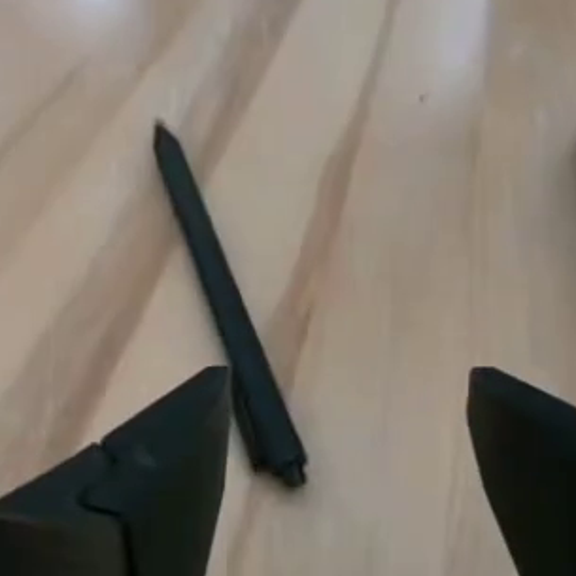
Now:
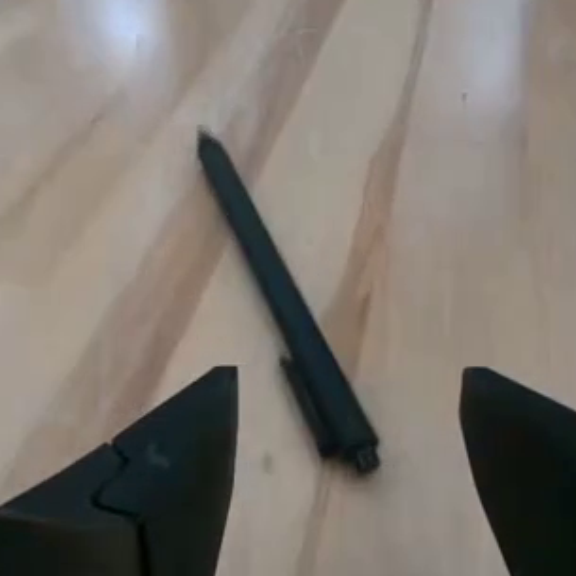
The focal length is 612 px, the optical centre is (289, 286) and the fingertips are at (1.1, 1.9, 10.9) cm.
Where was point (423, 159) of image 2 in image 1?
[376, 166]
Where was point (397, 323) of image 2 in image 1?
[334, 338]
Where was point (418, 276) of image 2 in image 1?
[358, 290]
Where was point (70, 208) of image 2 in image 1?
[21, 199]
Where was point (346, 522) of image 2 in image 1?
[274, 534]
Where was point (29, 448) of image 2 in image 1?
out of view
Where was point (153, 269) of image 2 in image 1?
[104, 270]
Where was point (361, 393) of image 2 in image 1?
[294, 409]
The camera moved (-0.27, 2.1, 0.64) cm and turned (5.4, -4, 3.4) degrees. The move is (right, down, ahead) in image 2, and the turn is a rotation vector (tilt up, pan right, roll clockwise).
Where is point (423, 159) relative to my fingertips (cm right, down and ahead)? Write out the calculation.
Same point in image 1: (376, 166)
Lens distortion: small
With the camera's turn undone = (376, 166) rotated by (-5.4, 4, -3.4) degrees = (413, 218)
Parallax in y = 218 - 159 = 59 px
Pixels from centre = 218 - 286 = -68 px
Depth = (focal length * move down - pixels from centre * move ahead) / parallax = (612 * 2.1 - (-68) * 0.64) / 59 = (1285.2 - (-43.52)) / 59 = 1328.72 / 59 = 22.5 cm
Right of the camera = (x - centre x) * depth / focal length = (423 - 289) * 22.5 / 612 = 4.9 cm
Down from the camera = (y - centre y) * depth / focal length = (159 - 286) * 22.5 / 612 = -4.7 cm
Offset = (right, down, depth) - fingertips = (4.9, -4.7, 22.5) - (1.1, 1.9, 10.9) = (3.8, -6.6, 11.6) cm
Is that point where the fingertips would close? no
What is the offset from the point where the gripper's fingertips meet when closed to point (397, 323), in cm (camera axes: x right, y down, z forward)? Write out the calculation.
Same point in image 1: (334, 338)
Lens distortion: small
With the camera's turn undone = (334, 338) rotated by (-5.4, 4, -3.4) degrees = (383, 393)
Parallax in y = 393 - 323 = 70 px
Pixels from centre = 393 - 286 = 107 px
Depth = (focal length * move down - pixels from centre * move ahead) / parallax = (612 * 2.1 - 107 * 0.64) / 70 = (1285.2 - 68.48) / 70 = 1216.72 / 70 = 17.4 cm
Right of the camera = (x - centre x) * depth / focal length = (397 - 289) * 17.4 / 612 = 3.1 cm
Down from the camera = (y - centre y) * depth / focal length = (323 - 286) * 17.4 / 612 = 1.1 cm
Offset = (right, down, depth) - fingertips = (3.1, 1.1, 17.4) - (1.1, 1.9, 10.9) = (2.0, -0.8, 6.5) cm
Is that point where the fingertips would close? no
